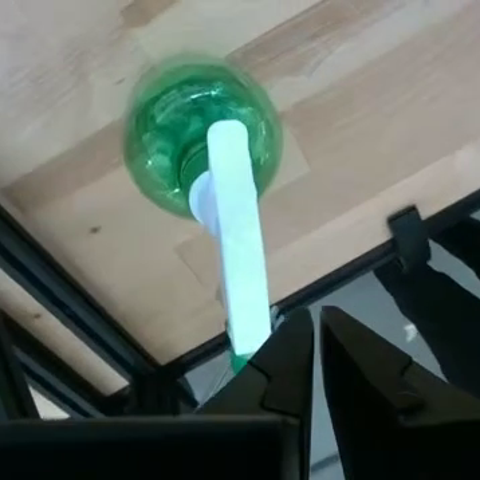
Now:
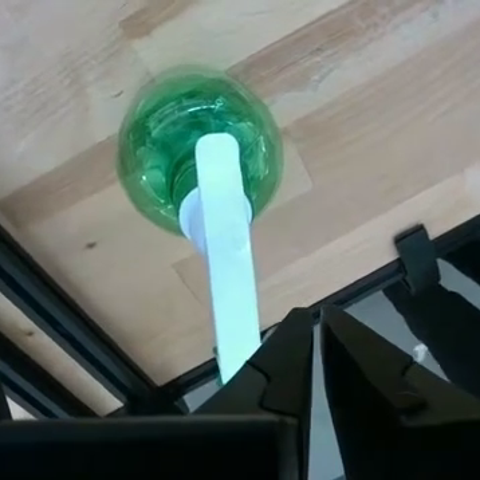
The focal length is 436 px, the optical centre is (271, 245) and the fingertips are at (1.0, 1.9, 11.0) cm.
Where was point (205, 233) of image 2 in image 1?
[218, 218]
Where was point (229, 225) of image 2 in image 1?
[240, 210]
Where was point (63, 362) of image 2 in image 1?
[70, 343]
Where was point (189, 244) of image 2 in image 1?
[199, 227]
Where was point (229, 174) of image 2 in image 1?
[240, 161]
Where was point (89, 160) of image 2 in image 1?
[91, 146]
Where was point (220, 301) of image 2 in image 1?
[232, 281]
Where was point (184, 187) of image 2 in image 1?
[191, 172]
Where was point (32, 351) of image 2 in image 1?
[39, 333]
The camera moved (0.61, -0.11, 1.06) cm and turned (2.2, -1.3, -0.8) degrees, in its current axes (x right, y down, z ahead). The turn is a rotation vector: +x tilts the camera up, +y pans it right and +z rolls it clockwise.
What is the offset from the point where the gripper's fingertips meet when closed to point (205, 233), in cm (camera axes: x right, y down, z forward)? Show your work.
In image 1: (218, 218)
Lens distortion: small
Corrected for the turn = (218, 218) rotated by (-2.2, 1.3, 0.8) degrees = (228, 234)
Disparity in x = 228 − 205 = 23 px
Pixels from centre = 228 − 271 = -43 px
Depth = (focal length × move right − pixels from centre × move ahead) ÷ disparity = (436 × 0.61 − (-43) × 1.06) ÷ 23 = (265.96 − (-45.58)) ÷ 23 = 311.54 ÷ 23 = 13.5 cm
Right of the camera = (x − centre x) × depth ÷ focal length = (205 − 271) × 13.5 ÷ 436 = -2.0 cm
Down from the camera = (y − centre y) × depth ÷ focal length = (233 − 245) × 13.5 ÷ 436 = -0.4 cm
From the fingertips = (right, down, depth) − fingertips = (-2.0, -0.4, 13.5) − (1.0, 1.9, 11.0) = (-3.0, -2.3, 2.5) cm
Between the fingers? no
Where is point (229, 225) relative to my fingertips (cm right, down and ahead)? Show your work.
In image 1: (240, 210)
Lens distortion: small
Corrected for the turn = (240, 210) rotated by (-2.2, 1.3, 0.8) degrees = (250, 226)
Disparity in x = 250 − 229 = 21 px
Pixels from centre = 250 − 271 = -21 px
Depth = (focal length × move right − pixels from centre × move ahead) ÷ disparity = (436 × 0.61 − (-21) × 1.06) ÷ 21 = (265.96 − (-22.26)) ÷ 21 = 288.22 ÷ 21 = 13.7 cm
Right of the camera = (x − centre x) × depth ÷ focal length = (229 − 271) × 13.7 ÷ 436 = -1.3 cm
Down from the camera = (y − centre y) × depth ÷ focal length = (225 − 245) × 13.7 ÷ 436 = -0.6 cm
From the fingertips = (right, down, depth) − fingertips = (-1.3, -0.6, 13.7) − (1.0, 1.9, 11.0) = (-2.3, -2.5, 2.7) cm
Between the fingers? no
